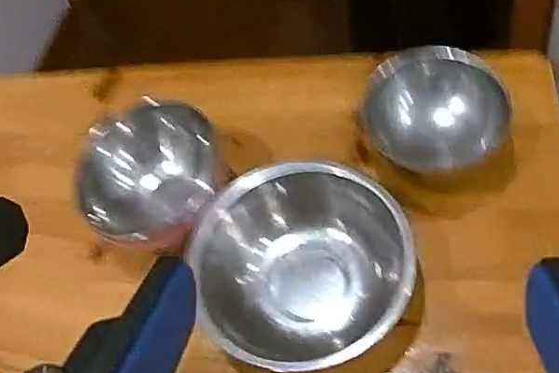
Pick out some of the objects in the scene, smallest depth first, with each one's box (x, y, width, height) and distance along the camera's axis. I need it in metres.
1. stainless steel bowl: [186, 162, 231, 211], 0.407 m
2. stainless steel bowl: [76, 98, 147, 149], 0.433 m
3. stainless steel bowl: [360, 46, 151, 129], 0.441 m

